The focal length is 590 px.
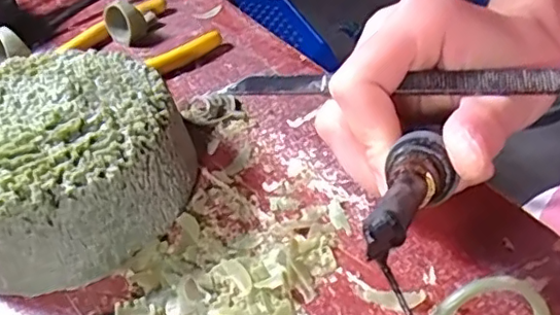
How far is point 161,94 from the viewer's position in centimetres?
23.6

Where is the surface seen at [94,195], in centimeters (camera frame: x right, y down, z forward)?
(-6.5, 1.3, 20.3)

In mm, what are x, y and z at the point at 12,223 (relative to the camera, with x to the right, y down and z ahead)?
(-92, 23, 197)

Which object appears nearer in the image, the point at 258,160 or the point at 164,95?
the point at 164,95

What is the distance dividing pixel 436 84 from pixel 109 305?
0.461 feet

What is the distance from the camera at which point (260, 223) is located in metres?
0.24

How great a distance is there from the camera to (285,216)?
9.36 inches

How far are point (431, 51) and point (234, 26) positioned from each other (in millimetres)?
175

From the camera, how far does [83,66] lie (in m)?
0.25

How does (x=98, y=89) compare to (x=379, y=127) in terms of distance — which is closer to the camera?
(x=379, y=127)

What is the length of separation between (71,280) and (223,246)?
0.190 ft

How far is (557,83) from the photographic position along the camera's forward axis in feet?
0.65

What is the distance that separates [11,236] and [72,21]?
0.21 meters

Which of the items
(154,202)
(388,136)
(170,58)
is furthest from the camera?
(170,58)

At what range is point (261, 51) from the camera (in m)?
0.33

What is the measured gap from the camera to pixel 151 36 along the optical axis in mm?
352

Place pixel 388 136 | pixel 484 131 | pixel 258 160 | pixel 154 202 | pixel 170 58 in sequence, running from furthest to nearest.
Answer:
pixel 170 58
pixel 258 160
pixel 154 202
pixel 388 136
pixel 484 131

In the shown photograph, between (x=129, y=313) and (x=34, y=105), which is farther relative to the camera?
(x=34, y=105)

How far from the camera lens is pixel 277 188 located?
250 mm

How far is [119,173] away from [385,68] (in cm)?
10.0

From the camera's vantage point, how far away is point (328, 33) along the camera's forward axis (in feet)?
5.60

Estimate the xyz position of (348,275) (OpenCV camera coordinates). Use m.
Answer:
(0.024, 0.042, 0.215)
